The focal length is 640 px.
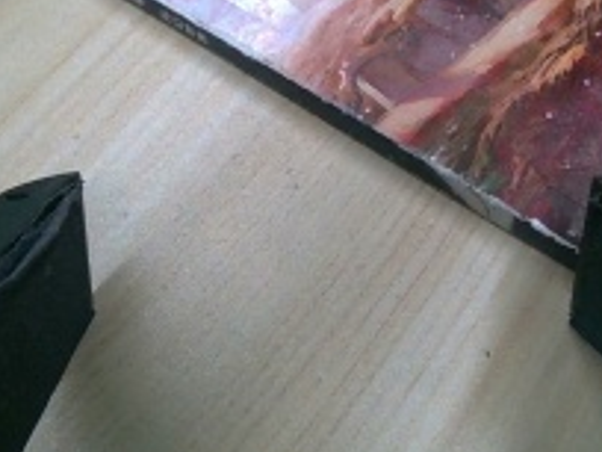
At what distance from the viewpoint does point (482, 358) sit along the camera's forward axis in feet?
0.33

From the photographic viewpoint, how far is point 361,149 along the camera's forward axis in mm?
118

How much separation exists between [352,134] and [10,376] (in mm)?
74

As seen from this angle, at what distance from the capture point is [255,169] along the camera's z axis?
0.12 m

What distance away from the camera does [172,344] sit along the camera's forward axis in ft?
0.33

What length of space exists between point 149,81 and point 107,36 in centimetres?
1.5

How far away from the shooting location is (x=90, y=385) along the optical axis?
0.10 meters

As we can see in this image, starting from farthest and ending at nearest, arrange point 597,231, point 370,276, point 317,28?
1. point 317,28
2. point 370,276
3. point 597,231

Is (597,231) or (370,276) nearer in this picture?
(597,231)

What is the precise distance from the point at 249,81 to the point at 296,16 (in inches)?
0.71

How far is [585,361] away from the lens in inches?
4.02

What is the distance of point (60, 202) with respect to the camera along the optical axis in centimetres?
8.1

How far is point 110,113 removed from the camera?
11.9 cm

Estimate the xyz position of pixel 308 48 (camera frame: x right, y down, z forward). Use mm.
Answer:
(1, -35, 125)

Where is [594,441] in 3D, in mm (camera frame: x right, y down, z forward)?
(43, 31, 97)

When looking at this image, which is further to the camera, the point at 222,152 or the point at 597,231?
the point at 222,152

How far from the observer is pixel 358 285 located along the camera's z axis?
0.349 ft

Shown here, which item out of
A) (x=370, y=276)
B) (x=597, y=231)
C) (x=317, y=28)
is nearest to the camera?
(x=597, y=231)

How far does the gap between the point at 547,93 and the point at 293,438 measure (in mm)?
77

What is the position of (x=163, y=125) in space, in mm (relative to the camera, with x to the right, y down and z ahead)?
(-26, -19, 118)

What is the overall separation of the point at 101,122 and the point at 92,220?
20 mm

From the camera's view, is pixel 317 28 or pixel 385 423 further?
pixel 317 28

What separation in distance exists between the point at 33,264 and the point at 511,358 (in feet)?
0.23
